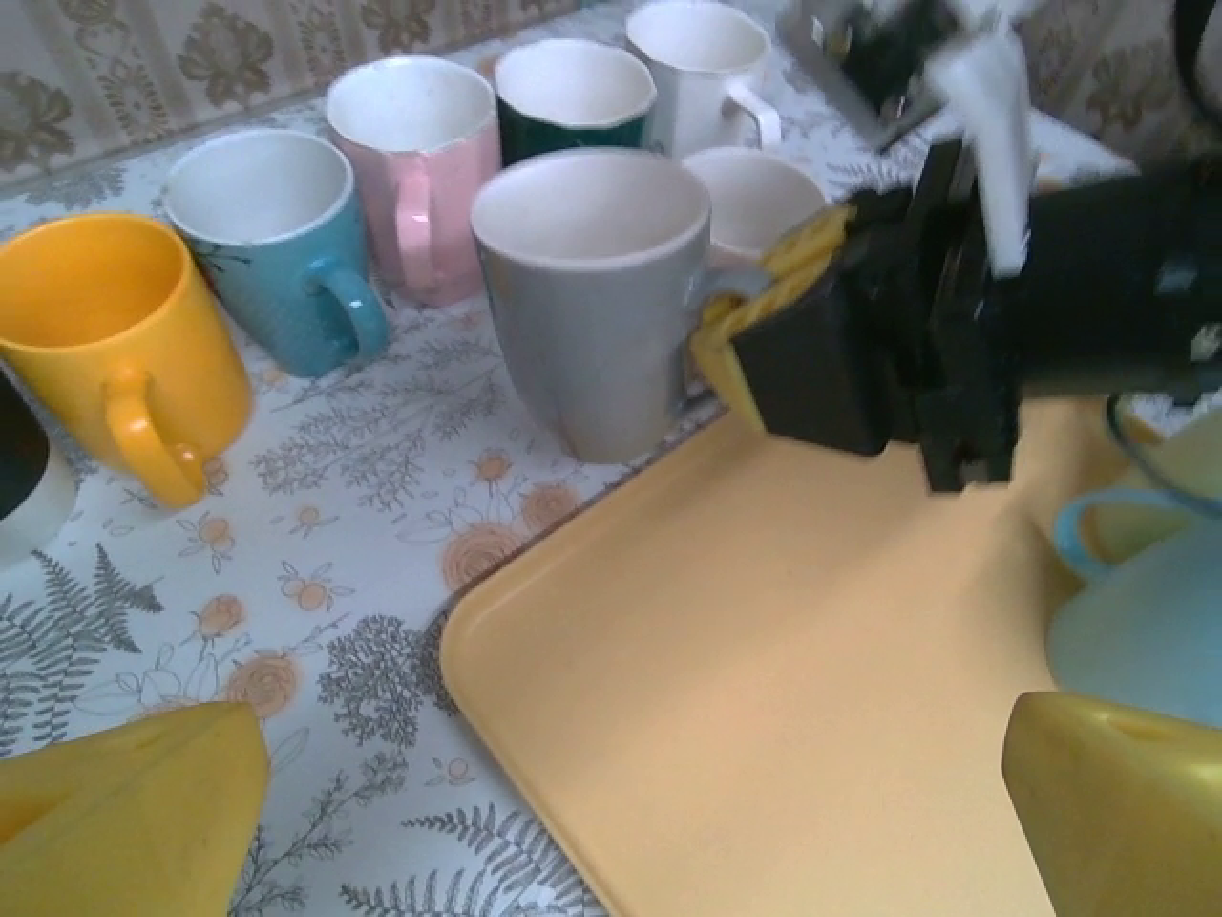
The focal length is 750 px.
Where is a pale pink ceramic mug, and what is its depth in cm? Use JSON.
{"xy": [409, 115], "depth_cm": 38.6}
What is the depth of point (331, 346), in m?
0.38
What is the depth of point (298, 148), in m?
0.35
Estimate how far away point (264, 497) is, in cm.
35.7
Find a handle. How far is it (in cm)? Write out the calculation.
Pixel: (172, 469)
Edge pixels: (111, 378), (192, 503)
Size in pixels = √((192 − 111)² + (503 − 378)²) = 149 px
Actual size ≈ 6.0 cm
Distance from the camera = focal length × actual size ÷ size in pixels = 750 × 6.0 ÷ 149 = 30.2 cm
